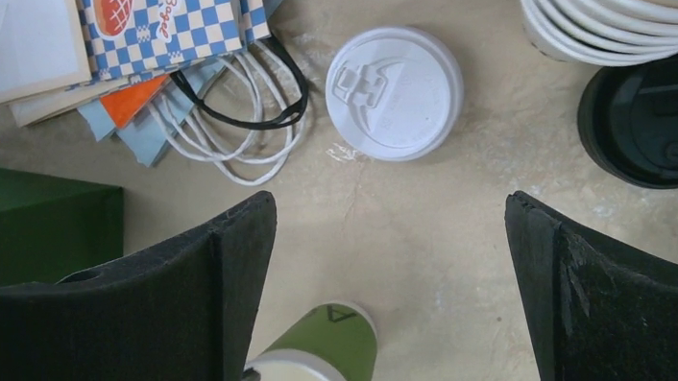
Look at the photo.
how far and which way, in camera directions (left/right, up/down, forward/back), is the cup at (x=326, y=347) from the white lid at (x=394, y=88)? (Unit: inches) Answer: 1.7 left, 6.6 down, 0.1 forward
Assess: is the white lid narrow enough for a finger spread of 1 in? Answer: No.
